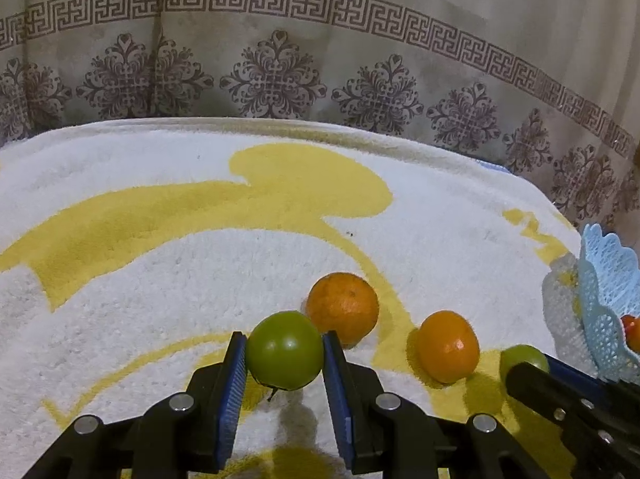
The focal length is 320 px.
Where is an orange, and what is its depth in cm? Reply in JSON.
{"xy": [343, 307], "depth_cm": 15.8}
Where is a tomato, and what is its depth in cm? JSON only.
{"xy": [285, 358], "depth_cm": 10.7}
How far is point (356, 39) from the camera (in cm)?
33.2
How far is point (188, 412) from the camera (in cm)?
7.4
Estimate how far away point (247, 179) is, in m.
0.267
